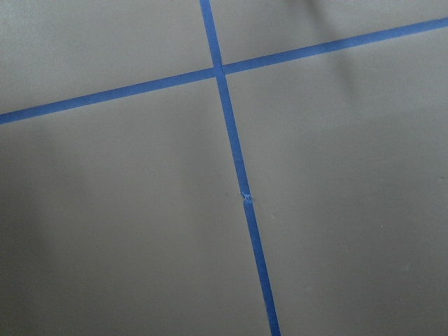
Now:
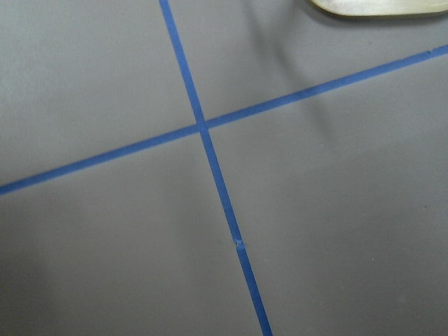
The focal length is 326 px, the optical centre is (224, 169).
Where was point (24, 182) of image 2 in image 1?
[23, 113]
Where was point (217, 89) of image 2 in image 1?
[239, 31]
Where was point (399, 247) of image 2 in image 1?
[409, 216]
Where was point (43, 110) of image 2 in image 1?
[48, 37]
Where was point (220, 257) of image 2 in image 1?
[225, 210]
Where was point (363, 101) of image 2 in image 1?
[393, 60]
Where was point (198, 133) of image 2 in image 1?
[214, 78]
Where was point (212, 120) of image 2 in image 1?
[230, 65]
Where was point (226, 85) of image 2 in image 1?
[249, 27]
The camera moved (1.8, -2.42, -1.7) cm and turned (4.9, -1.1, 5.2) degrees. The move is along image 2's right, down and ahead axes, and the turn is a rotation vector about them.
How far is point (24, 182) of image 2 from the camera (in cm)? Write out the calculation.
In image 1: (23, 113)
Lens distortion: small
Corrected for the turn = (23, 113) rotated by (-4.9, 1.1, -5.2) degrees = (30, 160)
Shift in y = 160 - 182 = -22 px
Pixels from centre = 160 - 169 = -9 px
Depth = (focal length * move down - pixels from centre * move ahead) / shift = (326 * (-2.42) - (-9) * (-1.7)) / (-22) = (-788.92 - 15.3) / (-22) = -804.22 / (-22) = 36.6 cm
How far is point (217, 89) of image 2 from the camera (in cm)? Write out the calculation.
In image 1: (239, 31)
Lens distortion: small
Corrected for the turn = (239, 31) rotated by (-4.9, 1.1, -5.2) degrees = (234, 62)
Shift in y = 62 - 89 = -27 px
Pixels from centre = 62 - 169 = -107 px
Depth = (focal length * move down - pixels from centre * move ahead) / shift = (326 * (-2.42) - (-107) * (-1.7)) / (-27) = (-788.92 - 181.9) / (-27) = -970.82 / (-27) = 36.0 cm
